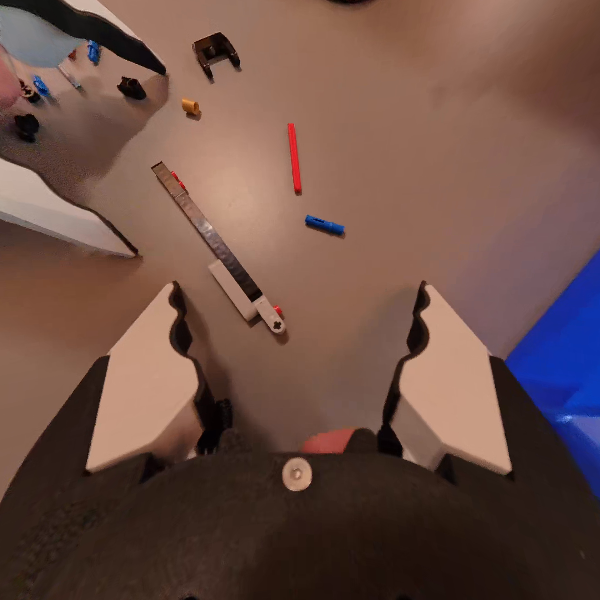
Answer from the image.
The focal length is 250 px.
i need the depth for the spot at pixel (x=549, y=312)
About 14.0 centimeters
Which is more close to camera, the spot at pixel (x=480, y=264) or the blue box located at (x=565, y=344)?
The blue box located at (x=565, y=344)
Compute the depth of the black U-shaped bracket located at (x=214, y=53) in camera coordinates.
About 17.4 centimeters
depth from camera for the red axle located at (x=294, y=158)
About 15.7 centimeters
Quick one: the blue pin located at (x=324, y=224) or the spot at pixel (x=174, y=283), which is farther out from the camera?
The blue pin located at (x=324, y=224)
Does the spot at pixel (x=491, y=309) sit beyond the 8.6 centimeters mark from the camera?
Yes
